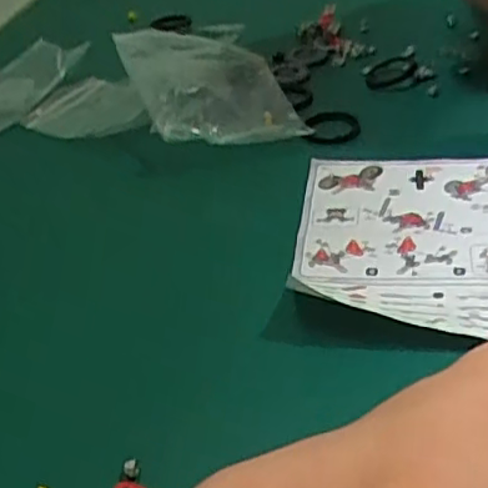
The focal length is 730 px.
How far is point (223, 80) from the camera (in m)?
0.497
